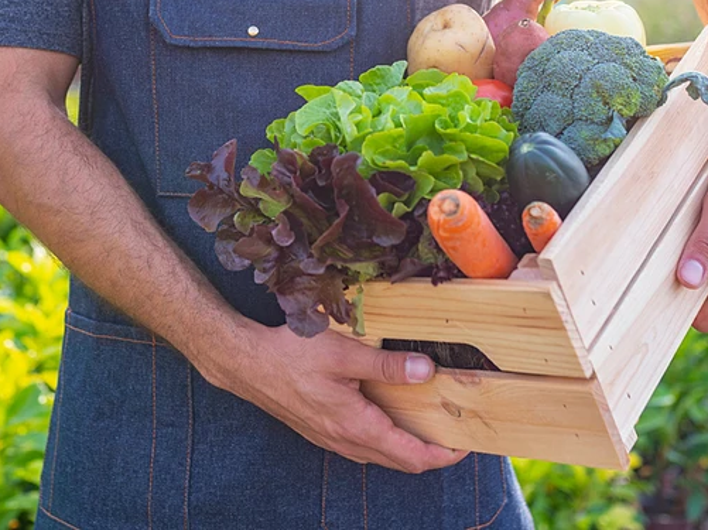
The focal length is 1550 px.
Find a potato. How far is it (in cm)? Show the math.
Pixel: (452, 43)
Opposite edges: (409, 38), (492, 47)
Apparent size = sqrt((492 - 409)^2 + (47 - 38)^2) = 83 px
Physical size: about 6.8 cm
Distance from the camera = focal length * physical size / apparent size = 1550 * 6.8 / 83 = 127.0 cm
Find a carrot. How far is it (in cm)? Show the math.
Pixel: (469, 236)
Opposite edges: (434, 198), (506, 277)
Apparent size = sqrt((506 - 434)^2 + (277 - 198)^2) = 107 px
Physical size: about 7.1 cm
Distance from the camera = focal length * physical size / apparent size = 1550 * 7.1 / 107 = 102.9 cm
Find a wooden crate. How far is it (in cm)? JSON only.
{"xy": [573, 303], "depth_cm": 102.7}
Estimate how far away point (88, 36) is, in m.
1.385
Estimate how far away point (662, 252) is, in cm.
113.9
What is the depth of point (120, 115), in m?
1.386
